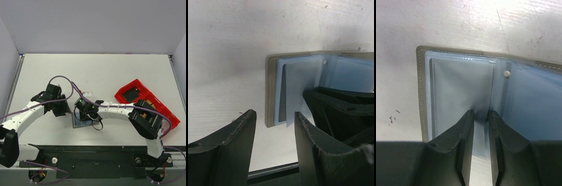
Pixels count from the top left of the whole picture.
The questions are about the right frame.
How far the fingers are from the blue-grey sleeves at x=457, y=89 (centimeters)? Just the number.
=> 3.0
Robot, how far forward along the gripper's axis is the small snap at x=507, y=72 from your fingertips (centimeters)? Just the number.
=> 1.5
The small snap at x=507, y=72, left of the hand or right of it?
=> right
